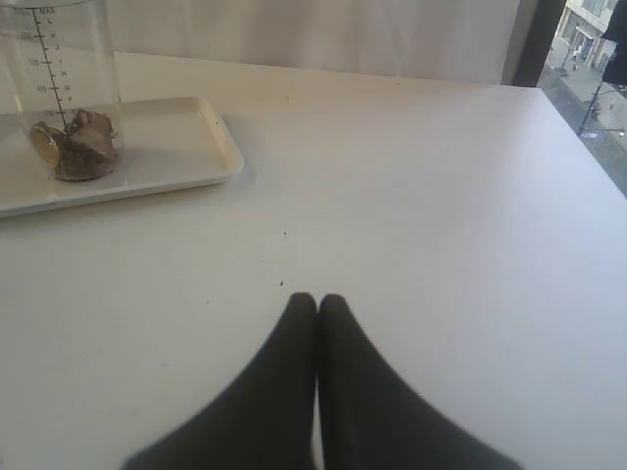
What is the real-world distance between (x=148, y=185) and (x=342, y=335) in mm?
373

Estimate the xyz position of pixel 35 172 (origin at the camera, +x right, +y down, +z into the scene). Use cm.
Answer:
(-25.5, -3.8, 45.0)

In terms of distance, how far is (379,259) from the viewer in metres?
0.390

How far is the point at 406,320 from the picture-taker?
0.340 m

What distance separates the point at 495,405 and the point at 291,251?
0.596 feet

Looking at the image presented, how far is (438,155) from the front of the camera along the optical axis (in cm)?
54.0

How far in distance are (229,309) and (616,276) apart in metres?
0.310

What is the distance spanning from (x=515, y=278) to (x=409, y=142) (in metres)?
0.228

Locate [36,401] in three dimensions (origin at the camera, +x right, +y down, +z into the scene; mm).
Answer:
(-153, 104, 271)

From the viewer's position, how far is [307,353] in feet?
0.289

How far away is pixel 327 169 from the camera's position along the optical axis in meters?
0.498

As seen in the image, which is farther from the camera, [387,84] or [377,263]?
[387,84]

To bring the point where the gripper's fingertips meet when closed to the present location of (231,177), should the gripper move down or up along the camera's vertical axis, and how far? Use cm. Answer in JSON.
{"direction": "up", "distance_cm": 6.9}

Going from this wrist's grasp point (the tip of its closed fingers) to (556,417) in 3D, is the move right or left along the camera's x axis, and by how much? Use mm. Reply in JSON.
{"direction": "right", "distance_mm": 142}

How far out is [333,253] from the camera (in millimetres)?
392

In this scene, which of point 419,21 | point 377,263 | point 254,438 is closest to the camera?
point 254,438

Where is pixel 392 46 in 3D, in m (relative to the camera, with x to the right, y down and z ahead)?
(0.116, -0.243, 0.702)

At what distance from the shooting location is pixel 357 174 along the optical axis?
1.623 ft

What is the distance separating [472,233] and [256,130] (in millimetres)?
269

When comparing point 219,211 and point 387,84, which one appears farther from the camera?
point 387,84

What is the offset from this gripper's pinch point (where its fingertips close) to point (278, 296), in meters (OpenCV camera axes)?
(-0.026, 0.026, 0.228)

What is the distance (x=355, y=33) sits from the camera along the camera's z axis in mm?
696

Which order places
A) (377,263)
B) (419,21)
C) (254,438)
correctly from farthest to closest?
1. (419,21)
2. (377,263)
3. (254,438)

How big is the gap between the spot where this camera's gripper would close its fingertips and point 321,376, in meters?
0.019

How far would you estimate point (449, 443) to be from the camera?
0.061 m

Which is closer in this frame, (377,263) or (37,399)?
(37,399)

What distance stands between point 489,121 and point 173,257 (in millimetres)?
445
